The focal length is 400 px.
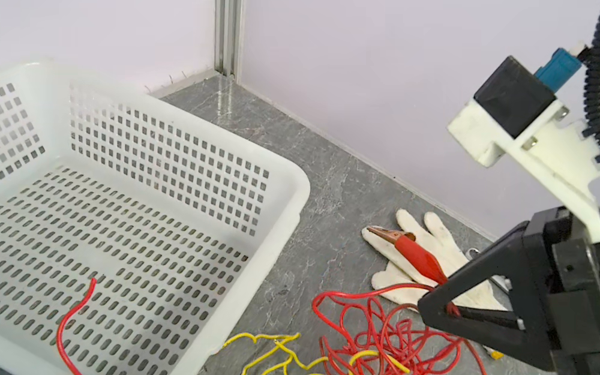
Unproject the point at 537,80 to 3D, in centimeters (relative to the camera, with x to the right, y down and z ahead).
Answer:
(11.5, -4.7, 19.6)

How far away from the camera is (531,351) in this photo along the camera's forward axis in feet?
0.656

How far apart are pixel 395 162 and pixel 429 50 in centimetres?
17.1

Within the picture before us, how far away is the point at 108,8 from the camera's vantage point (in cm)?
57.4

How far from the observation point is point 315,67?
68.0 centimetres

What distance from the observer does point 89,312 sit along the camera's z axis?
36.6 centimetres

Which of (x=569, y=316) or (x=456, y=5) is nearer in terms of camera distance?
(x=569, y=316)

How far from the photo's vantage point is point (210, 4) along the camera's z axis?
0.709 m

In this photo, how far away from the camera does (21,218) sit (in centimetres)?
43.2

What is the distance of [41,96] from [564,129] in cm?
50.2

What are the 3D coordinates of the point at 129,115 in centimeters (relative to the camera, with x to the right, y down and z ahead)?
(-18.3, -7.0, 45.6)

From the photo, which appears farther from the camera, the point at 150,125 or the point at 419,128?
the point at 419,128

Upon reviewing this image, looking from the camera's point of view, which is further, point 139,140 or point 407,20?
point 407,20

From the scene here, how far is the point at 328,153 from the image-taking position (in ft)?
2.031

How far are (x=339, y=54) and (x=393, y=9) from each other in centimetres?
10.6

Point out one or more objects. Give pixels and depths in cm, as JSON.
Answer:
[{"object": "white basket", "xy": [45, 78], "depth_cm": 46.7}]

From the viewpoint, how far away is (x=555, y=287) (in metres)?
0.186

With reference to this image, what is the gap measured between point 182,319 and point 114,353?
6.1cm
